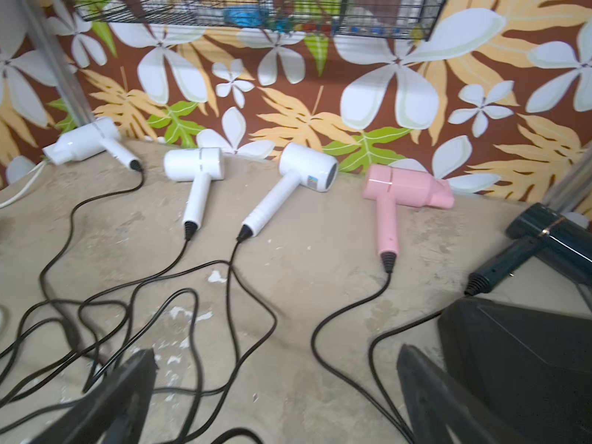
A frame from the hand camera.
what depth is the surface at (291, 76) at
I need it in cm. 53.0 centimeters
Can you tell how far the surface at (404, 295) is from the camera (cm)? 39.2 centimeters
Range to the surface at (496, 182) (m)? 0.583 meters
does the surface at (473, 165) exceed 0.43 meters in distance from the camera yes
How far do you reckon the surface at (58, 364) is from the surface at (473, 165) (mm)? 785 millimeters
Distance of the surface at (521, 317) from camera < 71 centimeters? yes
